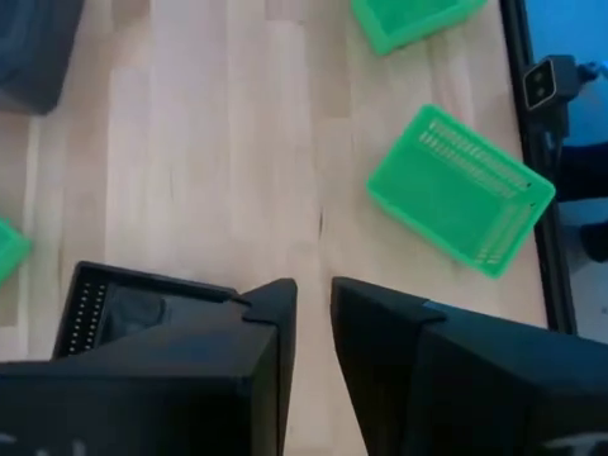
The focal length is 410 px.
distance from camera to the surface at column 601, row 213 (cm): 117
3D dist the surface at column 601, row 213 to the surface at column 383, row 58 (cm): 99
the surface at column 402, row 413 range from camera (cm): 7
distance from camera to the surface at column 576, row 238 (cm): 116
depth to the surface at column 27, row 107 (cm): 43
